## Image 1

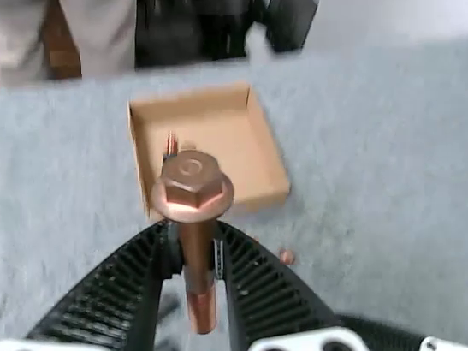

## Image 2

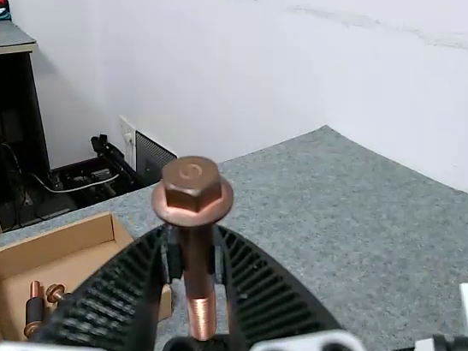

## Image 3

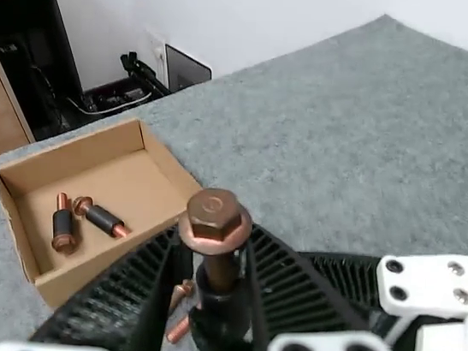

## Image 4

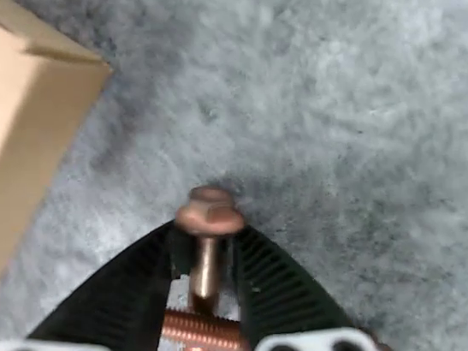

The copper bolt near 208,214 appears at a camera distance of 4.1 inches.
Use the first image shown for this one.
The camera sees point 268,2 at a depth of 57.3 inches.
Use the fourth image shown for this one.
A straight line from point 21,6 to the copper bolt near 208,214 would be 3.1 inches long.
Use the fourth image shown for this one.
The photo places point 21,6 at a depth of 4.1 inches.
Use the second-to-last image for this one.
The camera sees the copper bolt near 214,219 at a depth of 4.4 inches.
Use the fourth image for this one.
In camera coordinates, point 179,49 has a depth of 4.1 inches.
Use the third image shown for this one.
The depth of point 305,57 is 24.5 inches.
